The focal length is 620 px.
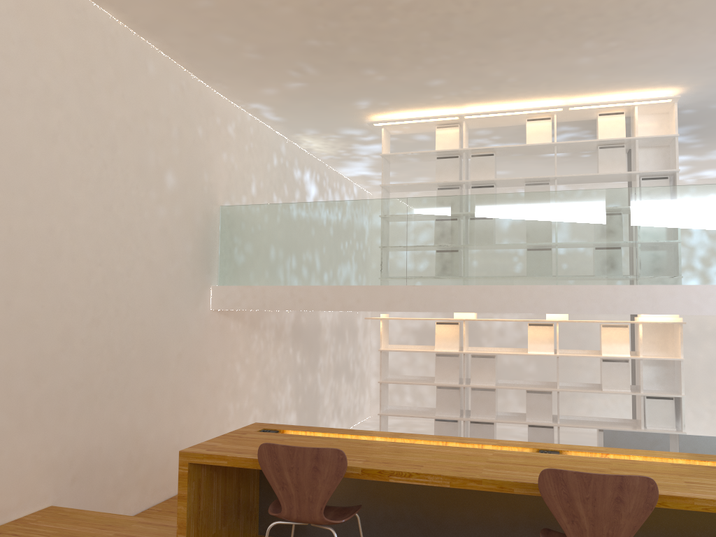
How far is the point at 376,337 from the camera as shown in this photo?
1078 cm

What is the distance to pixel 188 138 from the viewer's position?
5.42 metres

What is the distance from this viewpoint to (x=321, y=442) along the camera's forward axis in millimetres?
3006

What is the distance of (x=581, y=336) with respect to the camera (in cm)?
979

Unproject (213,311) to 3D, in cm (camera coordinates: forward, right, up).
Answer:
(580, -135, -40)

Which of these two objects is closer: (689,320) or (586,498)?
(586,498)

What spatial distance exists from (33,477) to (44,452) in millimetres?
158

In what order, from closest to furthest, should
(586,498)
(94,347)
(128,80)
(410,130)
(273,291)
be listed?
(586,498) → (94,347) → (128,80) → (273,291) → (410,130)

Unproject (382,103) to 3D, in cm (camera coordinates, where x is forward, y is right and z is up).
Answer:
(615, 24, 164)

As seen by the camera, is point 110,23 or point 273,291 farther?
point 273,291

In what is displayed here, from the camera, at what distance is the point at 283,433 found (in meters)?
3.20

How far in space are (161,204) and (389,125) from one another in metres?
2.69

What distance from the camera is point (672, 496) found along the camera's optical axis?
7.20 feet

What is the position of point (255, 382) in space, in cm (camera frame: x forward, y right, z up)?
(661, -109, -121)

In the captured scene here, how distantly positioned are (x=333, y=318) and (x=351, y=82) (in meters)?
4.16

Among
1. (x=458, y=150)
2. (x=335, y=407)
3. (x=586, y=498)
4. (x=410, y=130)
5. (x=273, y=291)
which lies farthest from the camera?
(x=335, y=407)

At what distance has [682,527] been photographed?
282cm

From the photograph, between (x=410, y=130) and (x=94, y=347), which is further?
(x=410, y=130)

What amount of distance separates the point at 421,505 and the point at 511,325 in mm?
7289

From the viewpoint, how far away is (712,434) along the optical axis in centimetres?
916

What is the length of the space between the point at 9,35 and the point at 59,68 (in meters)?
0.40

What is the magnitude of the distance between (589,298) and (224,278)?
10.6 ft

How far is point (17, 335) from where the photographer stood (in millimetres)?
3672
